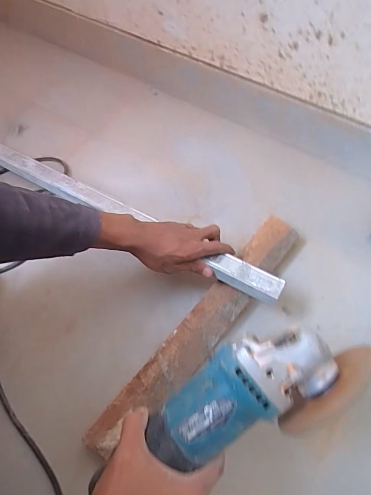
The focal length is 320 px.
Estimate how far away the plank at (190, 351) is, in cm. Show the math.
Edge pixels: (291, 226), (98, 452)
Real span ≈ 43.2 cm
Span in the image = √((291 − 98)² + (452 − 226)²) = 297 px
Distance = focal length × real span ÷ span in the image = 320 × 43.2 ÷ 297 = 46.5 cm
